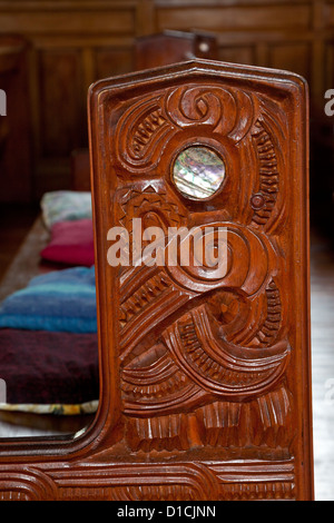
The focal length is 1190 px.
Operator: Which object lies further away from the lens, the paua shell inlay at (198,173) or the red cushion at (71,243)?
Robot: The red cushion
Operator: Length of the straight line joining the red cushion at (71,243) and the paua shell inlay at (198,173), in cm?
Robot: 226.2 centimetres
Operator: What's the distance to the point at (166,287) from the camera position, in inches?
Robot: 76.0 inches
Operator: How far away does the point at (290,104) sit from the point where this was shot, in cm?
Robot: 185.9 centimetres
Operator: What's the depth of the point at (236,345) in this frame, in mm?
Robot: 1941 millimetres
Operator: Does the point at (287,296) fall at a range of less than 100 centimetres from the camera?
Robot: No
